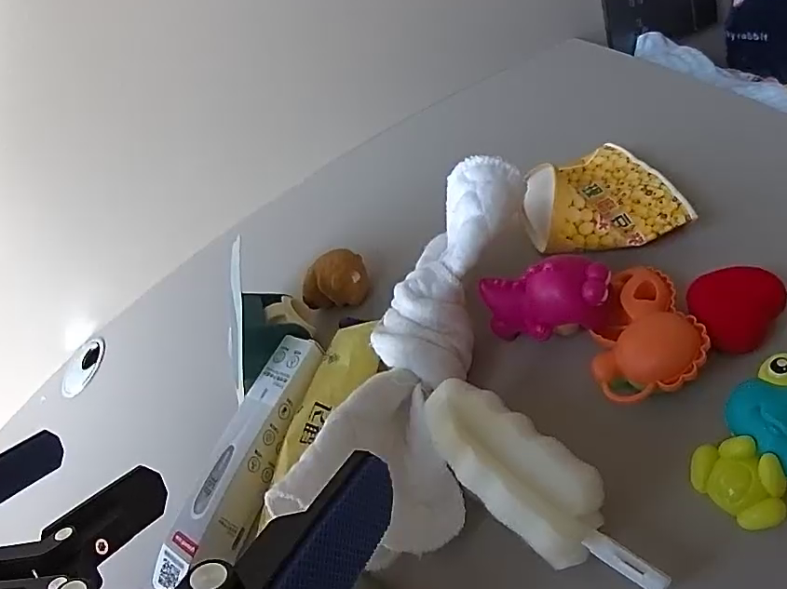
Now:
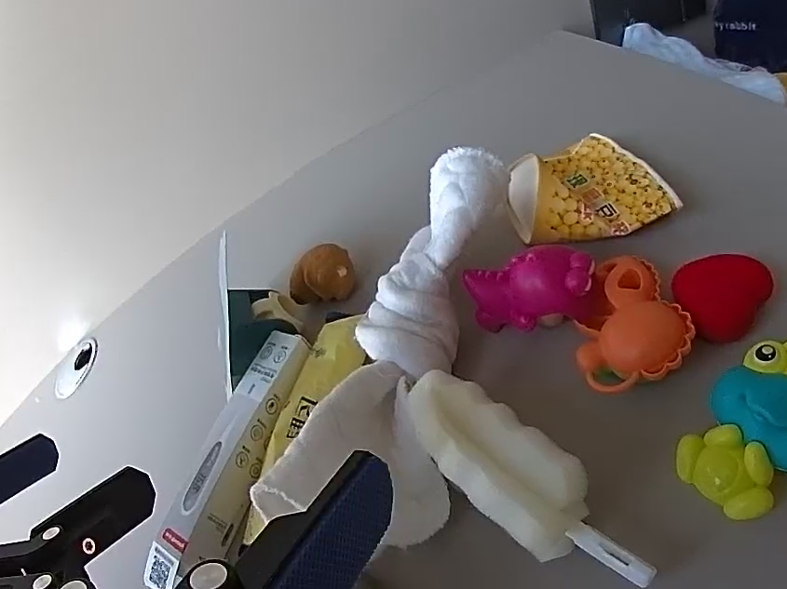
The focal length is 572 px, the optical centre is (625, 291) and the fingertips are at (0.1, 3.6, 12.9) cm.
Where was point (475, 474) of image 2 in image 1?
[492, 483]
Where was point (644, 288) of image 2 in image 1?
[660, 300]
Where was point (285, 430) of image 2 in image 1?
[298, 435]
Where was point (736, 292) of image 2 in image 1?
[750, 304]
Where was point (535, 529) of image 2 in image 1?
[552, 538]
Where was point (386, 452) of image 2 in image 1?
[393, 455]
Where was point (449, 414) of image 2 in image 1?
[466, 423]
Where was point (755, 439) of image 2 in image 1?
[770, 451]
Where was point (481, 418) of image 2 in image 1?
[497, 427]
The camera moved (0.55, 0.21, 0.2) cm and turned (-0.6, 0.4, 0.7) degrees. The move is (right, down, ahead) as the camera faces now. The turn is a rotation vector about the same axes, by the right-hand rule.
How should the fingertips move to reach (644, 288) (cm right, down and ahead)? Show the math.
In image 1: (660, 300)
Lens distortion: small
Without the rotation = (660, 300) rotated by (0.6, -0.4, -0.7) degrees = (656, 294)
Parallax in x = 656 - 644 = 12 px
Pixels from centre = 656 - 625 = 31 px
Depth = (focal length * move right - pixels from centre * move ahead) / parallax = (572 * 0.55 - 31 * 0.2) / 12 = (314.6 - 6.2) / 12 = 308.4 / 12 = 25.7 cm
Right of the camera = (x - centre x) * depth / focal length = (644 - 625) * 25.7 / 572 = 0.9 cm
Down from the camera = (y - centre y) * depth / focal length = (288 - 291) * 25.7 / 572 = -0.1 cm
Offset = (right, down, depth) - fingertips = (0.9, -0.1, 25.7) - (0.1, 3.6, 12.9) = (0.8, -3.7, 12.8) cm
Between the fingers? no
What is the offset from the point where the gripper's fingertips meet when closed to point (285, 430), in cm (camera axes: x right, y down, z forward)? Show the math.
In image 1: (298, 435)
Lens distortion: too large to triangulate
Depth by eye ~ 23.9 cm
Right of the camera ~ -16.7 cm
Down from the camera ~ 6.8 cm
Offset = (right, down, depth) - fingertips = (-16.7, 6.8, 23.9) - (0.1, 3.6, 12.9) = (-16.8, 3.2, 11.0) cm
Between the fingers? no
